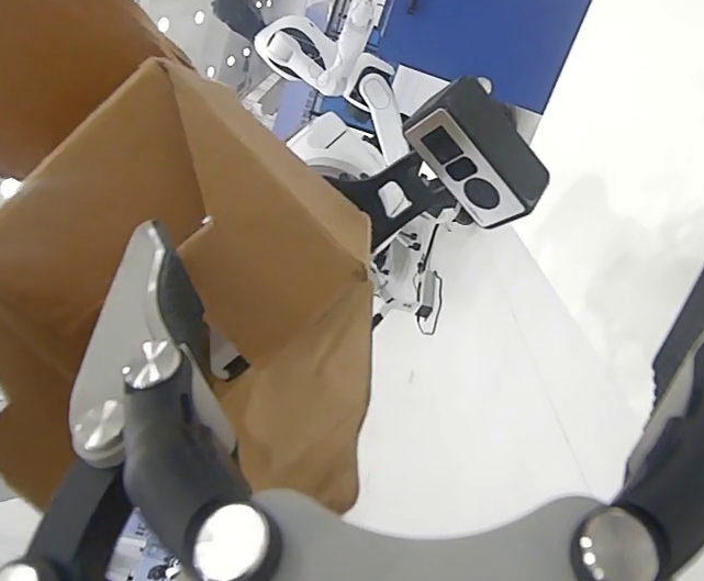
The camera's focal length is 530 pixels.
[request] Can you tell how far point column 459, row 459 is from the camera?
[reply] About 2240 millimetres.
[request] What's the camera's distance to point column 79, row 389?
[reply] About 97 millimetres.
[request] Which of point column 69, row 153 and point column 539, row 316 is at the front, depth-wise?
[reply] Point column 69, row 153.
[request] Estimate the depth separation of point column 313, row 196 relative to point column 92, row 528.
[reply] About 72 millimetres.
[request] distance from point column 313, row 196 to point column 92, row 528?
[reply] About 99 millimetres.
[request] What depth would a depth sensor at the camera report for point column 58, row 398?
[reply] About 165 millimetres.
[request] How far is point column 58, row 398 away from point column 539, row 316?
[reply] About 1864 millimetres.
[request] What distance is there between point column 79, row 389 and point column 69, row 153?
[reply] About 76 millimetres.
